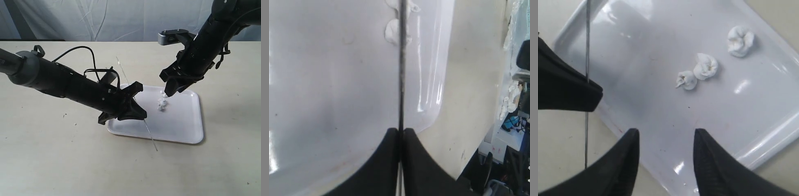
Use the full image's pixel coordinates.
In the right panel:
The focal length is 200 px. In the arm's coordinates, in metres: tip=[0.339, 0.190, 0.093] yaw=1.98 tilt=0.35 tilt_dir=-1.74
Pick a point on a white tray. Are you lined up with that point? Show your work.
White tray: at (660, 40)
Where the gripper would land: (694, 104)
Error right in the image ≈ -0.040 m
Error up in the image ≈ 0.068 m
Image right, in the arm's axes = (cos(yaw), sin(yaw)) = (cos(1.98), sin(1.98)) = (-0.398, 0.917)
Image up, in the arm's axes = (-sin(yaw), cos(yaw)) = (-0.917, -0.398)
Move = error right * image right + error up * image up = -0.040 * (-0.398, 0.917) + 0.068 * (-0.917, -0.398) = (-0.046, -0.064) m
Goal = tip + move = (0.339, 0.190) + (-0.046, -0.064) = (0.293, 0.126) m
Length of the move = sqrt((-0.046)^2 + (-0.064)^2) = 0.079 m
Lined up (within 0.02 m)? 0.079 >= 0.02, so no
